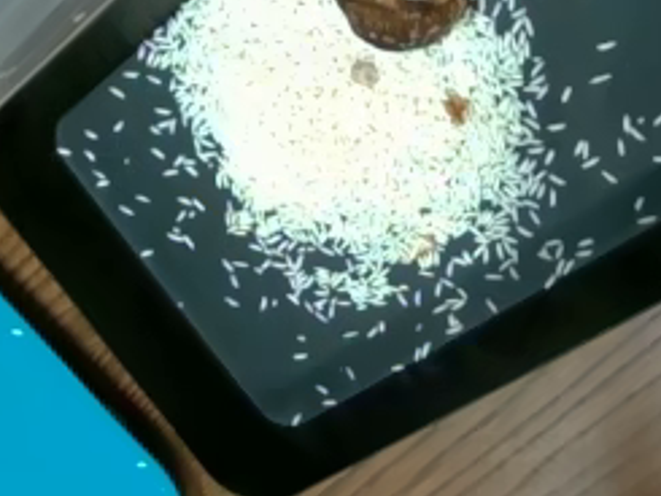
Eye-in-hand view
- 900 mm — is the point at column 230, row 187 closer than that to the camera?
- yep
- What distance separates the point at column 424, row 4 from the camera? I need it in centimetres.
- 29.9 cm
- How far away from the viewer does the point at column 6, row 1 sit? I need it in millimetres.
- 259 mm
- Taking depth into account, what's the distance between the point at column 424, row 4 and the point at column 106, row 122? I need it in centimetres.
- 13.9 cm
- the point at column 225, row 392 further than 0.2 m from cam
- yep
